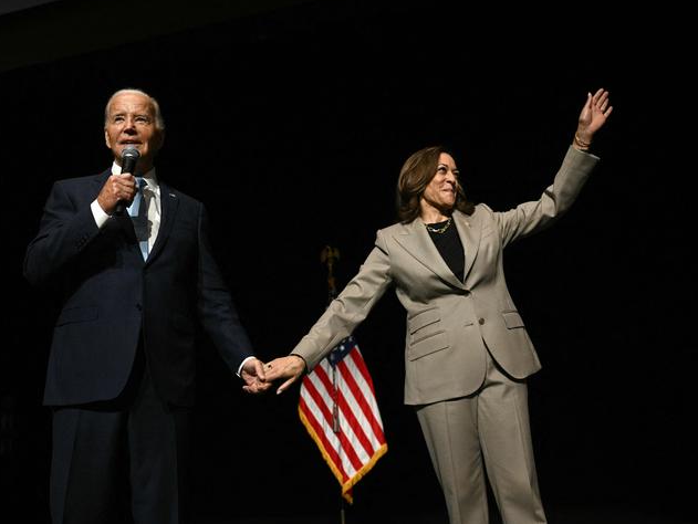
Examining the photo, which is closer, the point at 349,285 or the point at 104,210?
the point at 104,210

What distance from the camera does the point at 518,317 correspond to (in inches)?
92.6

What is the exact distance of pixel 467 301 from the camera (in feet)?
7.68

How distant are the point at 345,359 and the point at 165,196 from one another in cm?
236

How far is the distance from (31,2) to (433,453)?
9.20 ft

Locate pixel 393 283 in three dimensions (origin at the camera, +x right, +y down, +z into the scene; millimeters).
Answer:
(143, 70, 2582)

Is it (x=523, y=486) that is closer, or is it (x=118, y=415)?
(x=118, y=415)

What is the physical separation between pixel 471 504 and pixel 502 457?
170mm

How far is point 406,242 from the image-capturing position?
98.1 inches

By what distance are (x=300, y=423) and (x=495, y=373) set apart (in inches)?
113

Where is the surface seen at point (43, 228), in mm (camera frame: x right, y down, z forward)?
(-782, -86, 2044)

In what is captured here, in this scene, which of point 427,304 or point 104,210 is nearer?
point 104,210

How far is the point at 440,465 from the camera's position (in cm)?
230

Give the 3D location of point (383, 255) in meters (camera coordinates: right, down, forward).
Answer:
(0.11, -0.02, 2.56)

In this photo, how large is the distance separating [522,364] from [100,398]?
1.16 metres

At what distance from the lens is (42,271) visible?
6.37 ft

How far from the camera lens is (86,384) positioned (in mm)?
1882

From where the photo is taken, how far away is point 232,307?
2.28 m

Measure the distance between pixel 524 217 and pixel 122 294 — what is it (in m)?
1.25

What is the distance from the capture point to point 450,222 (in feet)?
8.27

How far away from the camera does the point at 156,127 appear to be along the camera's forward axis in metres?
2.20
